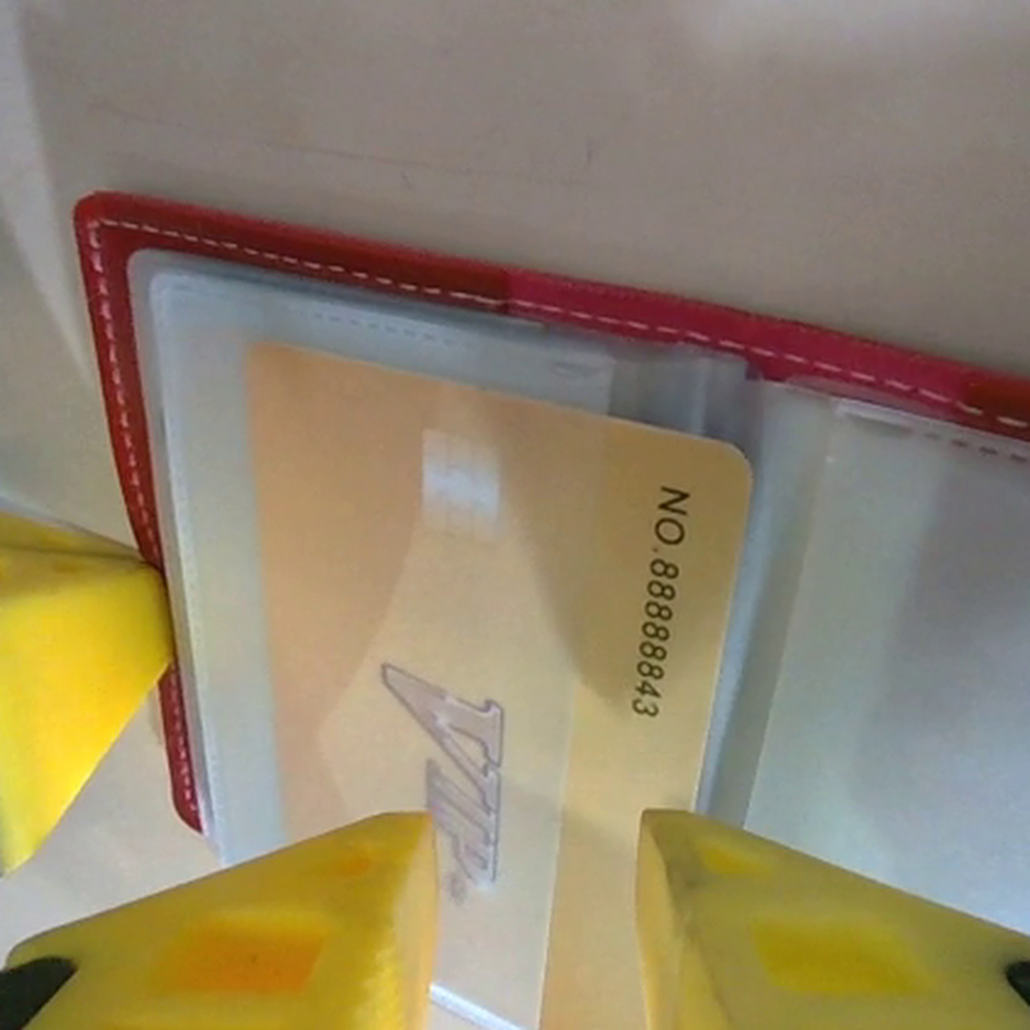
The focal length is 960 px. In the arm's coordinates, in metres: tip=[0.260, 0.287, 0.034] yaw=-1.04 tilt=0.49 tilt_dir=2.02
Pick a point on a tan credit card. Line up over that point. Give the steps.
Tan credit card: pixel (482, 665)
Going straight down, the gripper lands at: (583, 798)
Offset right in the picture ≈ -0.013 m
Offset up in the picture ≈ 0.012 m
Picture right, in the arm's axes = (cos(yaw), sin(yaw)) = (cos(-1.04), sin(-1.04)) = (0.506, -0.862)
Picture up, in the arm's axes = (-sin(yaw), cos(yaw)) = (0.862, 0.506)
Move = offset right · picture right + offset up · picture up = -0.013 · (0.506, -0.862) + 0.012 · (0.862, 0.506) = (0.004, 0.017) m
New position = tip + move = (0.260, 0.287) + (0.004, 0.017) = (0.264, 0.304) m
Distance to move = √(0.004² + 0.017²) = 0.017 m
Already lined up (within 0.02 m)? 0.017 < 0.02, so yes
